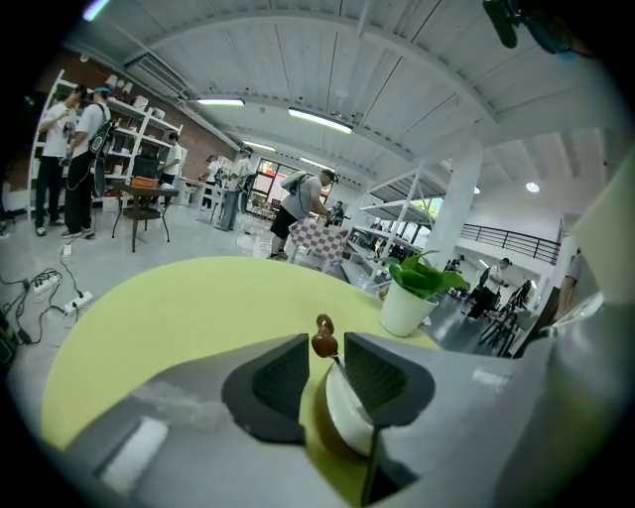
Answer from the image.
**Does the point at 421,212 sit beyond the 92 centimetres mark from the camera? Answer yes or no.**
yes

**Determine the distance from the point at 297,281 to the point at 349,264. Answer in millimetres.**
Roughly 2877 millimetres in a straight line.

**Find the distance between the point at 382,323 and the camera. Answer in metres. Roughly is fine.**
0.29 metres.

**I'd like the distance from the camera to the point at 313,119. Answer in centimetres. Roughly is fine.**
Looks like 197 centimetres.

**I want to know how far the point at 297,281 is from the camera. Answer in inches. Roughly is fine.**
Roughly 14 inches from the viewpoint.

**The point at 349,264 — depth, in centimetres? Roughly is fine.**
Close to 315 centimetres.

